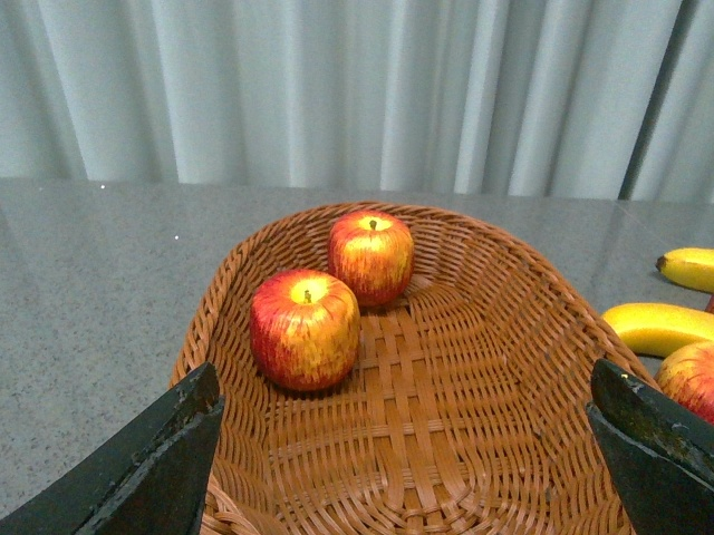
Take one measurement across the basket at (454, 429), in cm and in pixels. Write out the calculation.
Physical size ≈ 23.9 cm
Edge pixels: (174, 367), (645, 369)
Size in pixels = √((645 - 174)² + (369 - 367)²) = 471 px
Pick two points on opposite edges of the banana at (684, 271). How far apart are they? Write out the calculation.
Physical size ≈ 3.7 cm
Edge pixels: (684, 247), (684, 285)
Size in pixels = 285 - 247 = 38 px
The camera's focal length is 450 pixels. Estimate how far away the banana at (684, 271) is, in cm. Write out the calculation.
Depth = focal length × physical size / size in pixels = 450 × 3.7 / 38 = 43.8 cm
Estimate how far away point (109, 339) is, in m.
0.344
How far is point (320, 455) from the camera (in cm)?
24.4
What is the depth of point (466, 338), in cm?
33.6
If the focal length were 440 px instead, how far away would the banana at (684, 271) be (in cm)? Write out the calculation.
Depth = focal length × physical size / size in pixels = 440 × 3.7 / 38 = 42.8 cm
